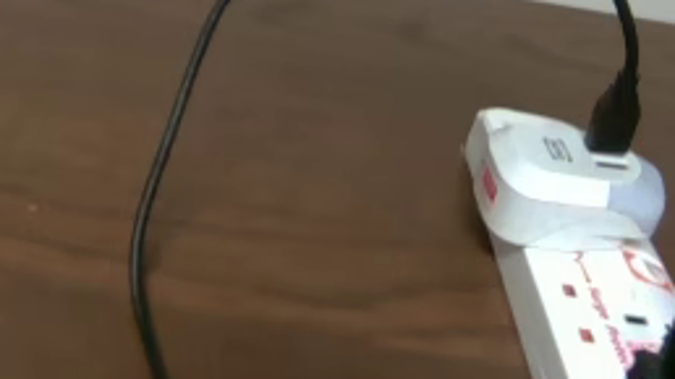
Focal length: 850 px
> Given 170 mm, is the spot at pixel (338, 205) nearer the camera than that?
No
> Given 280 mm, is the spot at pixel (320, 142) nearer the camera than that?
No
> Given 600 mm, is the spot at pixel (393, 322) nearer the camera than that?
Yes
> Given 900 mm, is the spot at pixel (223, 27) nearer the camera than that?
Yes
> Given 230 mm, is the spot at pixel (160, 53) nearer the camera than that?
No
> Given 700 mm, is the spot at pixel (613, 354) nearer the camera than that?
Yes
